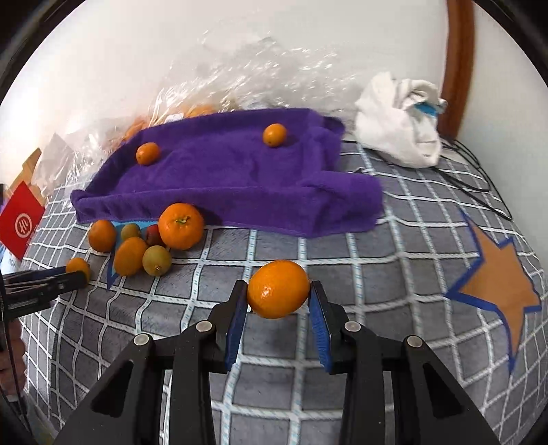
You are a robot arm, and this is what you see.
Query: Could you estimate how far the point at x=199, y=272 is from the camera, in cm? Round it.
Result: 17 centimetres
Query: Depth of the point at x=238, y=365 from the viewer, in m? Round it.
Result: 0.12 metres
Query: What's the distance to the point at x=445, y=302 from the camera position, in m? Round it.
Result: 0.12 metres
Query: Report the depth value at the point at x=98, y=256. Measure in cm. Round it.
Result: 18 centimetres
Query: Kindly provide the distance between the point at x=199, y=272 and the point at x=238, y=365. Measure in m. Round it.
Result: 0.08 metres
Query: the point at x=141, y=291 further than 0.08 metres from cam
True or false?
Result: True
